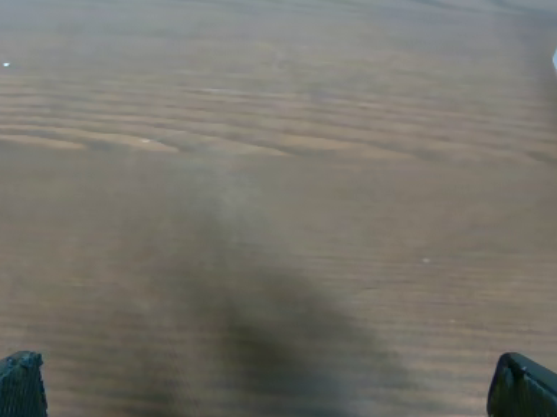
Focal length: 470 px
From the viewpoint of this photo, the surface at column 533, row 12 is 478 millimetres away.
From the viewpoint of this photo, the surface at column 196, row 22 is 421 millimetres away.
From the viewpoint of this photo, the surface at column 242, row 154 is 313 millimetres away.
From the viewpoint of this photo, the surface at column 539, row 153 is 336 millimetres away.
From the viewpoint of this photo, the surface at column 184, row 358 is 220 millimetres away.
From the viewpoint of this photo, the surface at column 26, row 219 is 265 millimetres away.
